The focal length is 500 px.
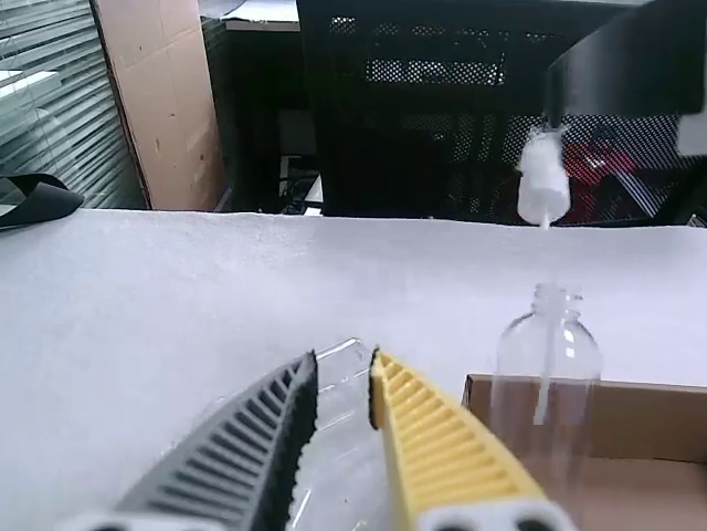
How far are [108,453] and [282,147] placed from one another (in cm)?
150.3

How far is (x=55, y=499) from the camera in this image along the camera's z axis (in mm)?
237

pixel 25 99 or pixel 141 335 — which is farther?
pixel 25 99

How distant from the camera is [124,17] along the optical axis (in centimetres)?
84.0

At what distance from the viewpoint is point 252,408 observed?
10.2 centimetres

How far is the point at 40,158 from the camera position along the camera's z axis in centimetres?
72.1

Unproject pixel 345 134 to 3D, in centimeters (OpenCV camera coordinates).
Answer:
(-1.0, -14.3, 54.6)

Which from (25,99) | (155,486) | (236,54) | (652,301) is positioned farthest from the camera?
(236,54)

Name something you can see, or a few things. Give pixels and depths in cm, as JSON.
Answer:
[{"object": "bottle", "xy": [547, 354], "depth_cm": 18.4}, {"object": "table", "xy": [165, 298], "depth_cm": 36.2}]

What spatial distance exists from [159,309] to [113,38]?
2.179 ft

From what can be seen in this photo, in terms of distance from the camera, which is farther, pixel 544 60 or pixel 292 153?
pixel 292 153

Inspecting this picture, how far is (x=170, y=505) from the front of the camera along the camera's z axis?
79 millimetres

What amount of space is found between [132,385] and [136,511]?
239mm

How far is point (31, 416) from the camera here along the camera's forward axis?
0.276 metres

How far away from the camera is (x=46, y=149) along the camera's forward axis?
731 mm

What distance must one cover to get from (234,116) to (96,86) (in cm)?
59.0

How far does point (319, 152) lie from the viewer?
56.9cm

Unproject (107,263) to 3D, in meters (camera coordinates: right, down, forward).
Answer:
(-0.194, -0.001, 0.394)
